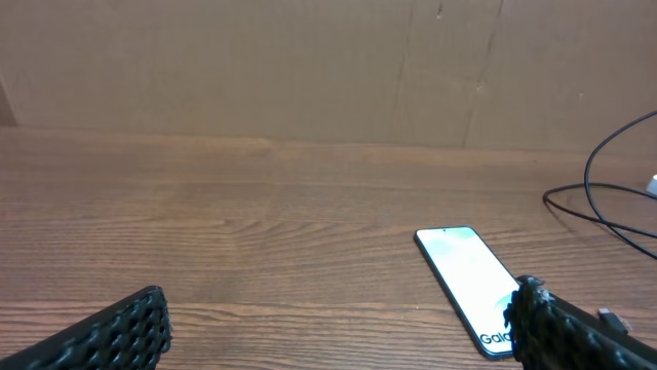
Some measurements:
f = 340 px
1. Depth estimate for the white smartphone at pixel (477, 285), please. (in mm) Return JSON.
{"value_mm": 322}
